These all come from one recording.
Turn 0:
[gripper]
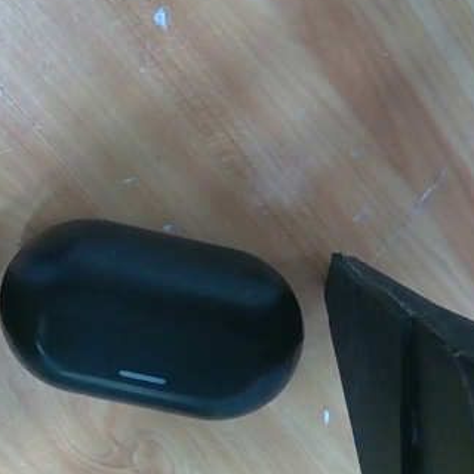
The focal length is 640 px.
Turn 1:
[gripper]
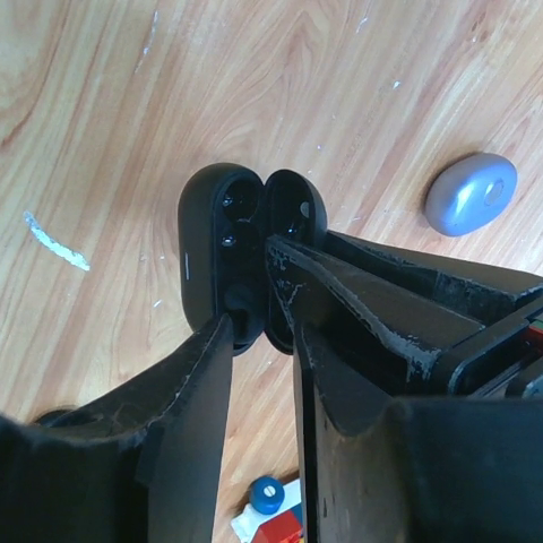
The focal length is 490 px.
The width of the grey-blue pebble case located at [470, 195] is 6.0 centimeters.
